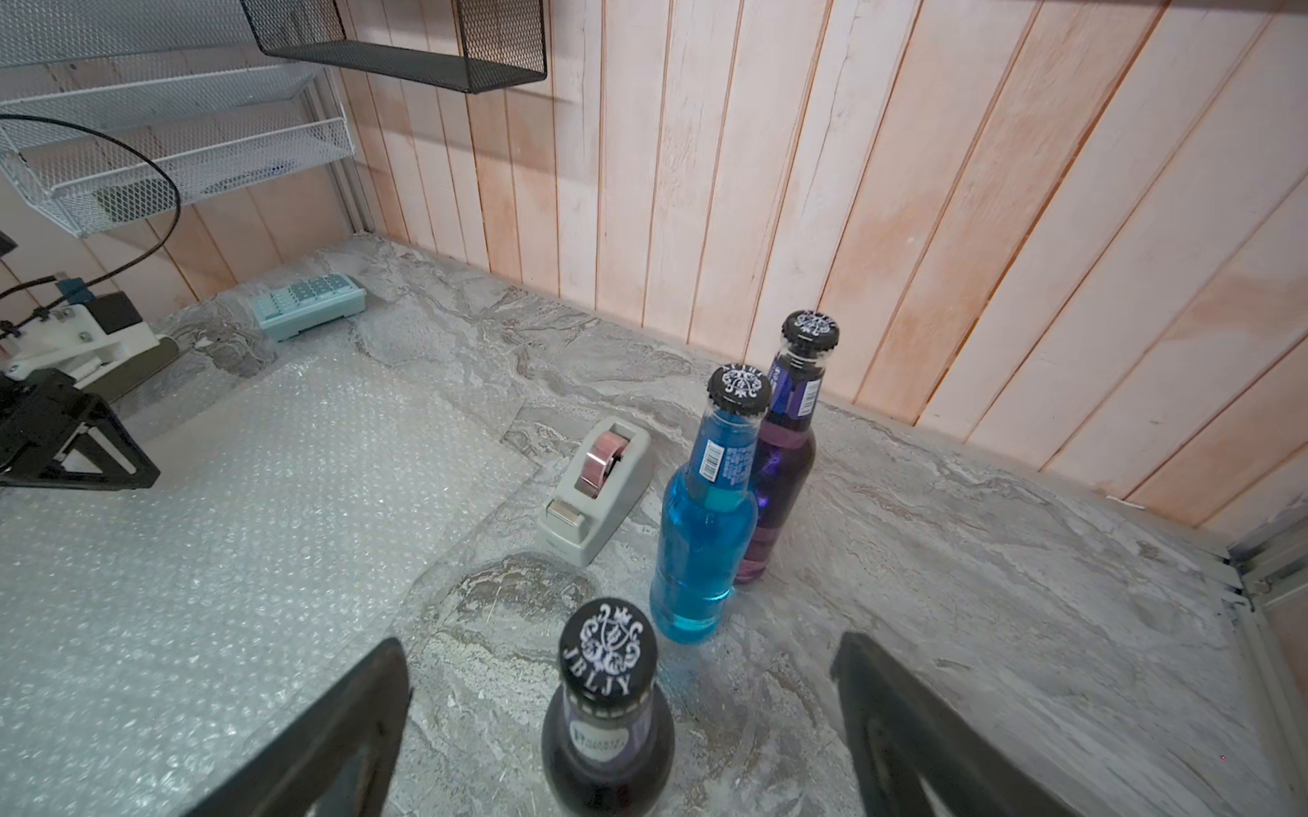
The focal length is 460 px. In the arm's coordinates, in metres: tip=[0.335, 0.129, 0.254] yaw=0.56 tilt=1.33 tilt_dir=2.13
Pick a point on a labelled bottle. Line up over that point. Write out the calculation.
Labelled bottle: pixel (607, 749)
Going straight down, the gripper lands at: (628, 735)
Gap right in the image ≈ -0.006 m
Gap up in the image ≈ 0.001 m
Image right, in the arm's axes = (cos(yaw), sin(yaw)) = (cos(0.56), sin(0.56)) = (0.847, 0.531)
Image up, in the arm's axes = (-sin(yaw), cos(yaw)) = (-0.531, 0.847)
Move = gap right × image right + gap up × image up = -0.006 × (0.847, 0.531) + 0.001 × (-0.531, 0.847) = (-0.006, -0.002) m
New position = tip + move = (0.335, 0.129) + (-0.006, -0.002) = (0.329, 0.127) m
Distance to move = √((-0.006)² + (-0.002)²) = 0.006 m
Lined up already (within 0.02 m)? 0.006 < 0.02, so yes
